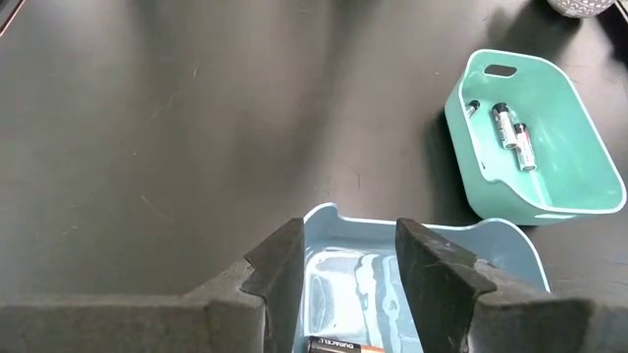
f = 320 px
- distance from fingertips to the blue tray near 379,291 (cm): 13.0
